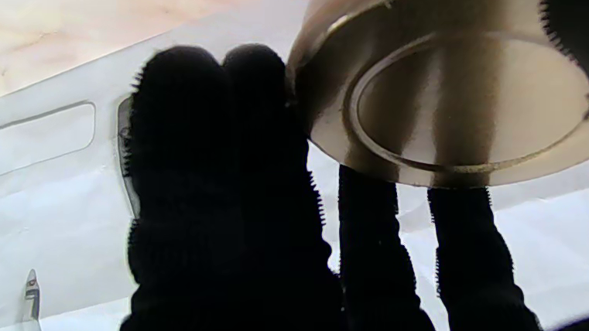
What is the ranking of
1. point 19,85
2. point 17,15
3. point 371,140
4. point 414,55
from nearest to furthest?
point 414,55
point 371,140
point 17,15
point 19,85

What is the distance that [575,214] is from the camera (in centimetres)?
23.9

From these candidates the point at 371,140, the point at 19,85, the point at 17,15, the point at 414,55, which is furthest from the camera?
the point at 19,85

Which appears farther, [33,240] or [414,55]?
[33,240]

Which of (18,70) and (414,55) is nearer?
(414,55)

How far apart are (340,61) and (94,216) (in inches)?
15.30

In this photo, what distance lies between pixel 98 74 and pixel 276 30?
0.585 feet

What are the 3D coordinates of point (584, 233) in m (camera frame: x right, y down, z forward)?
(0.178, 0.042, 0.235)

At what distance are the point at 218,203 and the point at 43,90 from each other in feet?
1.433

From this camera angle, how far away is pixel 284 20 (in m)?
0.384

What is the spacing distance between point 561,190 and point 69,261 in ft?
1.360

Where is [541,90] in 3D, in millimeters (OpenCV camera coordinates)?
(59, -18, 92)

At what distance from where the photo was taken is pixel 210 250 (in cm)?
7.7

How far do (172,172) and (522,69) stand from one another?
7.7cm

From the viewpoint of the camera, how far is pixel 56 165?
17.71 inches

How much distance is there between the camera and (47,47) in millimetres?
386

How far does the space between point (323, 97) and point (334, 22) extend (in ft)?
0.066

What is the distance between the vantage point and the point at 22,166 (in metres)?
0.463

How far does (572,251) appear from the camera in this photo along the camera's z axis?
23.5 centimetres

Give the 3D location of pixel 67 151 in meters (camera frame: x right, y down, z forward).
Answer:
(-0.211, -0.014, 0.448)

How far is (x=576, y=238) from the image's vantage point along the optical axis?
0.236 metres

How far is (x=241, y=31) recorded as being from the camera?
397 mm

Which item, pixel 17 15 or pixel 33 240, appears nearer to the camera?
pixel 17 15
